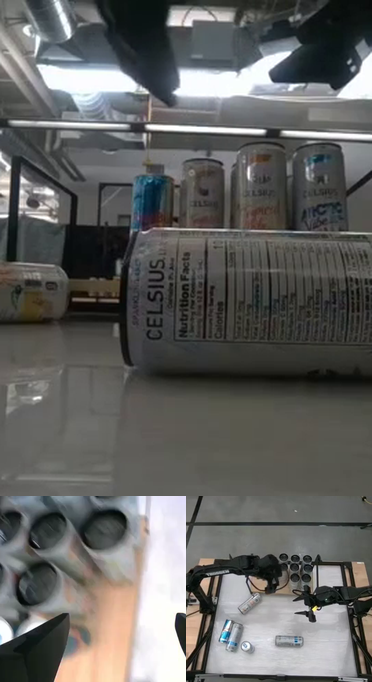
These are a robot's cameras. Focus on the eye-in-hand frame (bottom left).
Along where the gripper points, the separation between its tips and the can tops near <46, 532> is 11.0 centimetres.
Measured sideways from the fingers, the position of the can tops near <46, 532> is 7.9 centimetres left.
